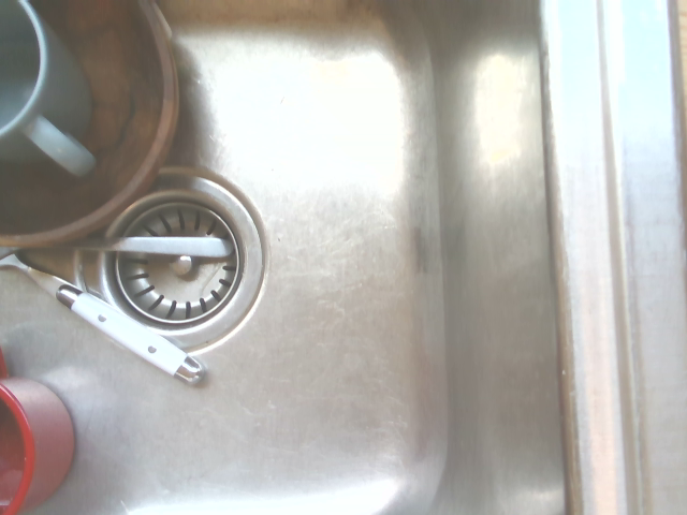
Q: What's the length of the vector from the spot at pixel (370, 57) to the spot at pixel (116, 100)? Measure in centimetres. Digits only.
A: 16.0
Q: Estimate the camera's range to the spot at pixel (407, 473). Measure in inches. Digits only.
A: 15.8
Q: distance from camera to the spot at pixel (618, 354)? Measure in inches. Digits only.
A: 8.4
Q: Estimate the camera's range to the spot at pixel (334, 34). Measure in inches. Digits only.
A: 16.3
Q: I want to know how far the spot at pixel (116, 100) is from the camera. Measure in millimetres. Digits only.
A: 403
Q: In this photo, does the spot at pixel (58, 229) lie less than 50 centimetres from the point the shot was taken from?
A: Yes
